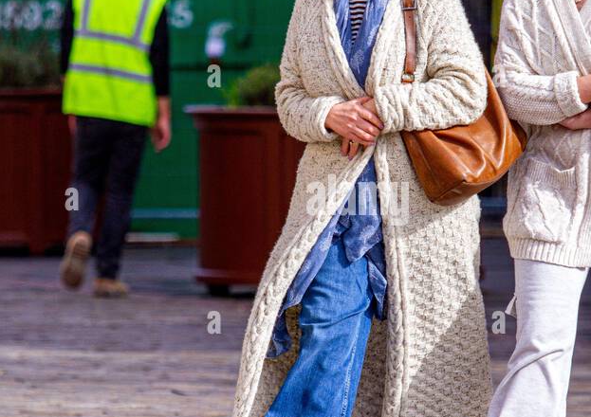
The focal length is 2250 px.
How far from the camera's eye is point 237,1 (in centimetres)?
1560

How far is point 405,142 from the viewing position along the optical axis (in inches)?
223

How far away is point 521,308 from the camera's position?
225 inches

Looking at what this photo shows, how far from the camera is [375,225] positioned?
5696 millimetres

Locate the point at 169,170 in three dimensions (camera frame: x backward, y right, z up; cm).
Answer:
(-1576, -88, 27)

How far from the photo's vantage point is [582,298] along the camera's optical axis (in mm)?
12742

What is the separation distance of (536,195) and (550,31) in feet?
1.40

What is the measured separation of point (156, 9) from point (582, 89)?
23.8 ft

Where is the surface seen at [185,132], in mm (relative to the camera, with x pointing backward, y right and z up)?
(-15670, -765, 531)

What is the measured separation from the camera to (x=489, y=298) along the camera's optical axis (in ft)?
40.4

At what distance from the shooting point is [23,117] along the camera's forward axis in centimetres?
1493

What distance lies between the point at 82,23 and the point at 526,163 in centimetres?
717

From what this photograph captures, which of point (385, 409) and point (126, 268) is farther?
point (126, 268)

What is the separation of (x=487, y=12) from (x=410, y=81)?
9858 millimetres

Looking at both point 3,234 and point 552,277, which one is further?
point 3,234

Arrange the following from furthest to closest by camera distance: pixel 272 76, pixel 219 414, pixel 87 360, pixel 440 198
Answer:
pixel 272 76
pixel 87 360
pixel 219 414
pixel 440 198

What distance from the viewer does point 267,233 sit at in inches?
473

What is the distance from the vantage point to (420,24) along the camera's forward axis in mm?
5744

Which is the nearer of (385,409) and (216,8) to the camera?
(385,409)

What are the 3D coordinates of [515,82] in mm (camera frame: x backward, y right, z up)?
(-5711, 560, 320)

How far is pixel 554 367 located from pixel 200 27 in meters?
10.2

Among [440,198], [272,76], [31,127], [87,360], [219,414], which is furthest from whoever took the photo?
[31,127]

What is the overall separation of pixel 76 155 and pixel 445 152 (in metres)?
7.16
